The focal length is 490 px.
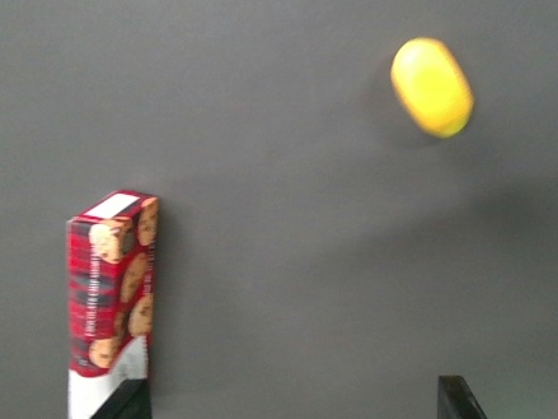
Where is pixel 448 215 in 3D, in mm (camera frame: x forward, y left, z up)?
(463, -163, -6)

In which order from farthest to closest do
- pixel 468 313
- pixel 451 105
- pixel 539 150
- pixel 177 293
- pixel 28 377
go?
pixel 28 377 > pixel 177 293 > pixel 468 313 > pixel 539 150 > pixel 451 105

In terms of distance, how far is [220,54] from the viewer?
44.3 centimetres

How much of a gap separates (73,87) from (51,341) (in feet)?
0.92

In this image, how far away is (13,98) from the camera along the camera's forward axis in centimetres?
47.8

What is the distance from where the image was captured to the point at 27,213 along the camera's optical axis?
0.51m

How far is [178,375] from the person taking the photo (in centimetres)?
55.7

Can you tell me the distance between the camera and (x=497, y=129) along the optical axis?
43.2 centimetres

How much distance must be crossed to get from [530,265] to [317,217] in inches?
8.61

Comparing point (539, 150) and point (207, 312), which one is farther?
point (207, 312)

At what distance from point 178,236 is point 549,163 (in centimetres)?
36.3

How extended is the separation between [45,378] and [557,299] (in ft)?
1.86

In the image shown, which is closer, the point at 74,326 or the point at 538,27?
the point at 538,27

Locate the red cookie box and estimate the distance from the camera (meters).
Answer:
[111,292], 0.439 meters

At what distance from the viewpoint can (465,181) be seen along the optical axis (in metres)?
0.45

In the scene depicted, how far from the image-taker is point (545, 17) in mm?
399

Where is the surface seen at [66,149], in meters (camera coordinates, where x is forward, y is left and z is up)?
(0.488, 0.200, 0.056)

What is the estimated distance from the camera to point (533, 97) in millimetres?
420
